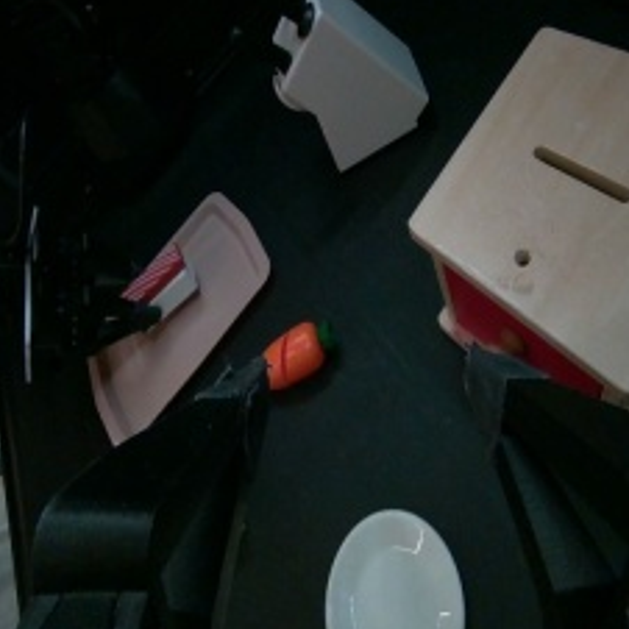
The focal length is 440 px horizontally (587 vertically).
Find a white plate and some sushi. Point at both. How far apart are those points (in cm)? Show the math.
White plate: at (399, 594), depth ≈ 33.1 cm
Sushi: at (173, 274), depth ≈ 51.4 cm
Difference in the image plane ≈ 31.4 cm
Depth difference = 51.4 - 33.1 = 18.3 cm
Total distance = √(difference in the image plane² + depth difference²) = √(31.4² + 18.3²) = 36.3 cm
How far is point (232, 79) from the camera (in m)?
0.690
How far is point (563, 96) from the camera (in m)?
0.298
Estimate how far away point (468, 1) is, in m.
0.541
